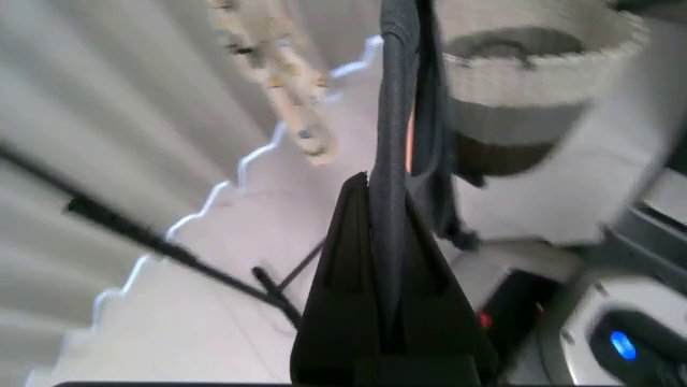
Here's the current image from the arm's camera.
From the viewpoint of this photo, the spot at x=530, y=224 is 1020mm away.
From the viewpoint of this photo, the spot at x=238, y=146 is 1445mm away.
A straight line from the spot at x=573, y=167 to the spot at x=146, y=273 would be 1580mm long.
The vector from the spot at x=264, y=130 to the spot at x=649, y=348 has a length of 1378mm.
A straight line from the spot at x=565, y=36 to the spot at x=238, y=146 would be 1175mm long.
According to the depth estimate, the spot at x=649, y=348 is 331mm from the camera.
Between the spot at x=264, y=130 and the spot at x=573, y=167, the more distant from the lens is the spot at x=264, y=130.
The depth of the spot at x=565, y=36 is 932mm.
